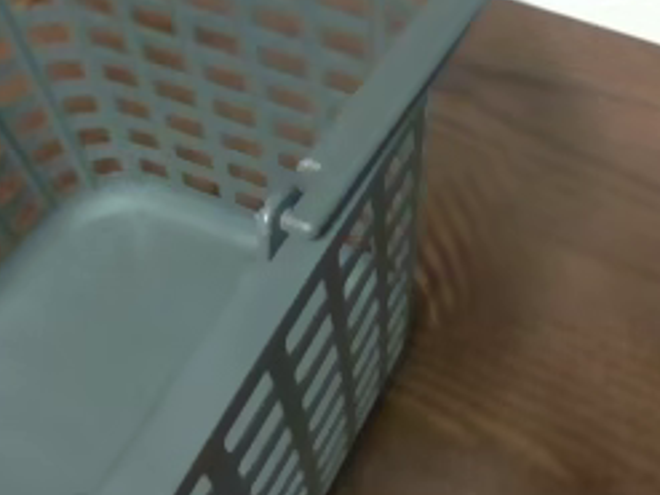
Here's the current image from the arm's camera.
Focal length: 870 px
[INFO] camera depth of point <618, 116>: 60.4 cm
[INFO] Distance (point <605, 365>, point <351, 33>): 24.6 cm
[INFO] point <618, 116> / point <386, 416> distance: 27.9 cm
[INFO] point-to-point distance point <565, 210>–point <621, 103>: 10.8 cm
